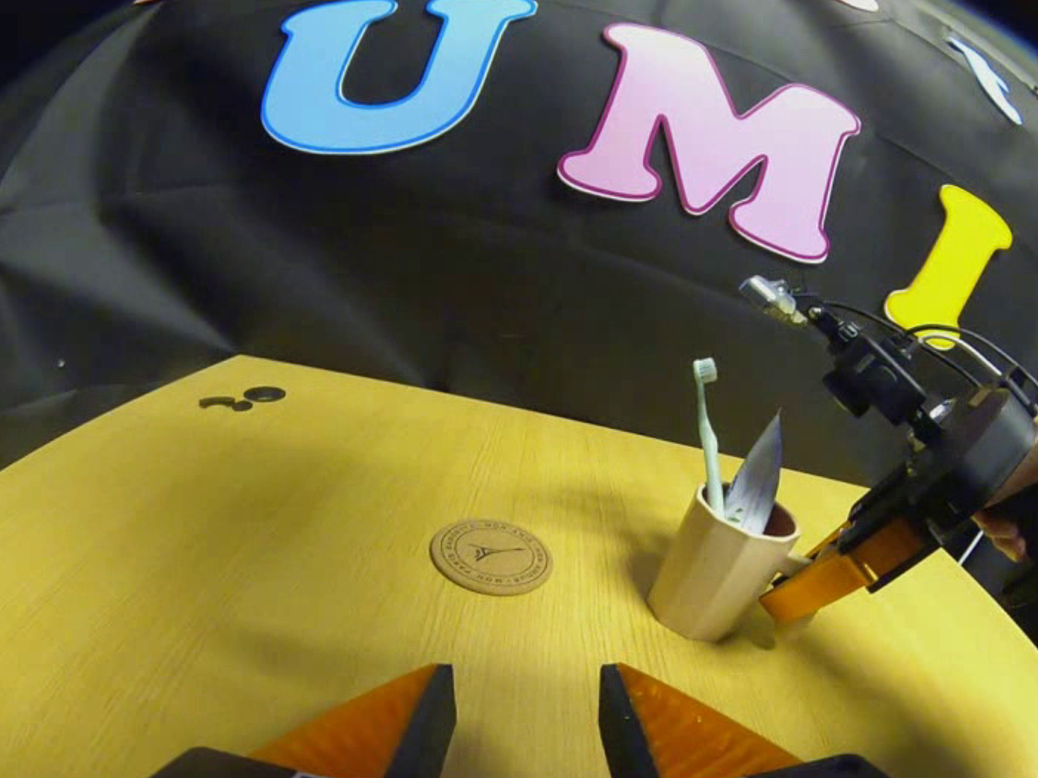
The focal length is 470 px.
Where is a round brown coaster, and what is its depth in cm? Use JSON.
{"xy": [488, 556], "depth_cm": 35.0}
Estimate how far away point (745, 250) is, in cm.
49.1
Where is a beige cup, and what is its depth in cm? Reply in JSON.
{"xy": [725, 559], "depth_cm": 27.6}
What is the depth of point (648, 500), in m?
0.503
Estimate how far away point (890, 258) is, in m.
0.465
